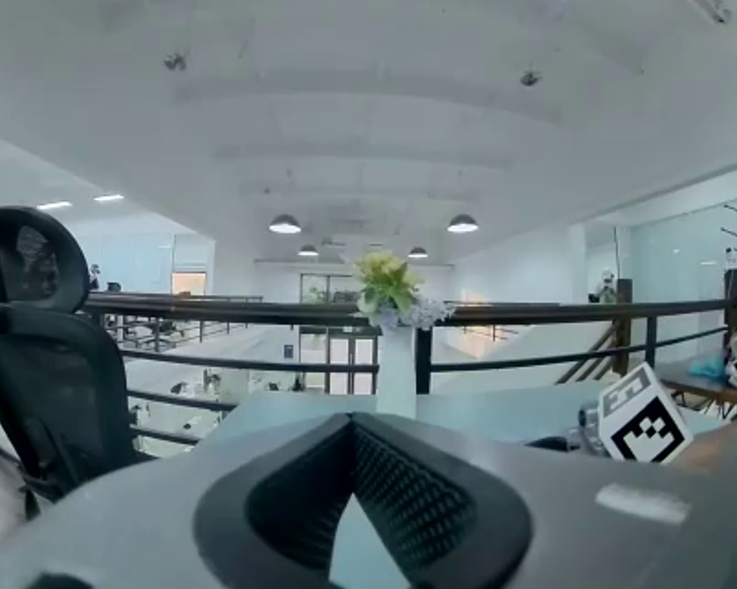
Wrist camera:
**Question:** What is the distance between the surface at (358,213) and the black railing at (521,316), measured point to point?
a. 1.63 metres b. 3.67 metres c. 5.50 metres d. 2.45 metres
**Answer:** c

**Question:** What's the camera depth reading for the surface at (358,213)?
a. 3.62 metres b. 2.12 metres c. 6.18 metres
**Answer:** c

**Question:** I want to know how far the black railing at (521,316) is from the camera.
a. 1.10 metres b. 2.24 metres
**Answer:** a

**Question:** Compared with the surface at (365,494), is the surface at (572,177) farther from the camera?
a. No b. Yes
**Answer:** b

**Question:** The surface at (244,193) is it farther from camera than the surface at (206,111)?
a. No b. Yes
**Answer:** b

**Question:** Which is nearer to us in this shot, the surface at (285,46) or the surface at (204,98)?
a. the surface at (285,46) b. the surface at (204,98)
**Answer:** a

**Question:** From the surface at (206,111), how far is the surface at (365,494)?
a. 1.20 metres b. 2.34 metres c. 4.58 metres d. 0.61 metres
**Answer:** c

